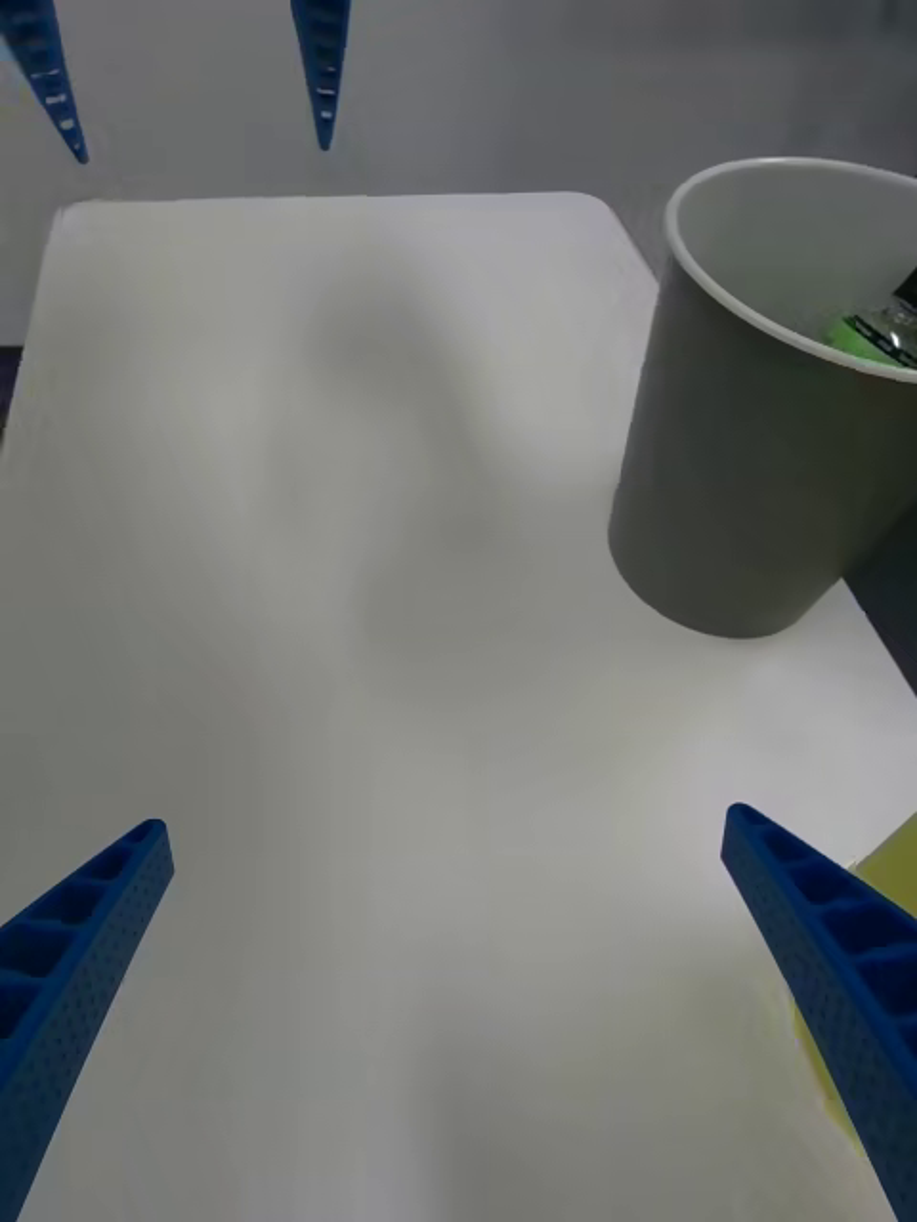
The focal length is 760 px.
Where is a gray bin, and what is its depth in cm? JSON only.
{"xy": [736, 499], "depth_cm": 40.6}
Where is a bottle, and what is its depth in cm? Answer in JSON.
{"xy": [870, 329], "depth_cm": 43.5}
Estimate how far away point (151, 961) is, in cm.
35.9
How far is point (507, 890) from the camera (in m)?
0.40
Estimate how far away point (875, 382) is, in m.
0.32
